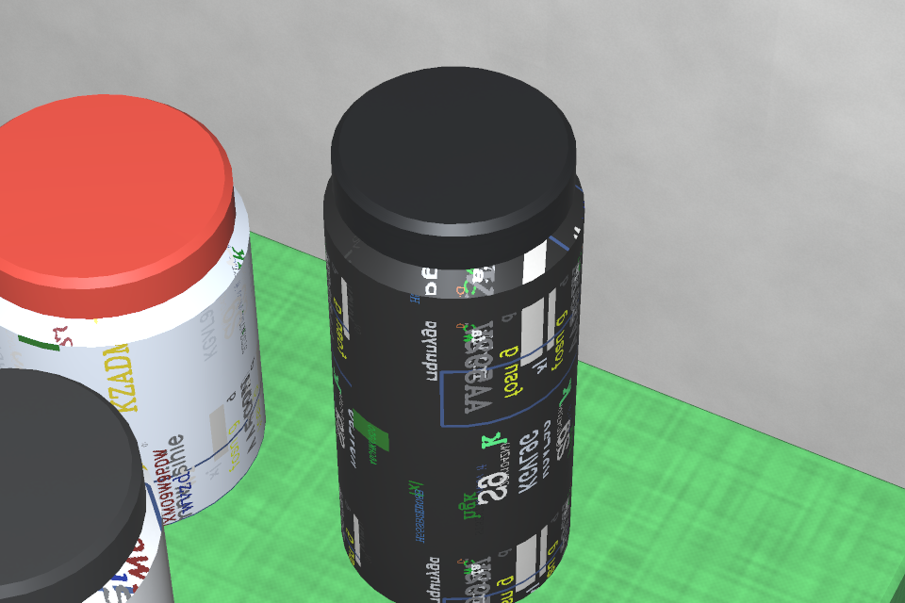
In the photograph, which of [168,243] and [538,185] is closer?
[538,185]

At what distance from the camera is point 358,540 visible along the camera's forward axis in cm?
69.0

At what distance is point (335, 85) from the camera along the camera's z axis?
1.032 m

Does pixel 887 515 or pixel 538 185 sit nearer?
pixel 538 185

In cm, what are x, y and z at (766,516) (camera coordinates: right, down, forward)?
(8.7, 6.0, 72.2)

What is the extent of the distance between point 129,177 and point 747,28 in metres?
0.306

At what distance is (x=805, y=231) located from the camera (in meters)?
0.956

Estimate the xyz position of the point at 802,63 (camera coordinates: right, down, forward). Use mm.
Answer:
(122, -83, 902)

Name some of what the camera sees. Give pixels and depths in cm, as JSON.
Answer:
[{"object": "jar", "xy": [136, 282], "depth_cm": 64.7}]

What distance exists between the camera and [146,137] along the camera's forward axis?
680 mm

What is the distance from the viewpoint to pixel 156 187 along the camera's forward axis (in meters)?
0.667

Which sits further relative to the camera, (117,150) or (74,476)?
(117,150)

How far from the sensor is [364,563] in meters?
0.695

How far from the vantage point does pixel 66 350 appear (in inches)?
25.90

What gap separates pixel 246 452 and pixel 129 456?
0.476 feet

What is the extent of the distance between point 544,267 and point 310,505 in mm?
148

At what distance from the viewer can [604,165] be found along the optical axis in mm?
986

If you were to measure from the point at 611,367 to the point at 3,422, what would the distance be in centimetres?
50.9
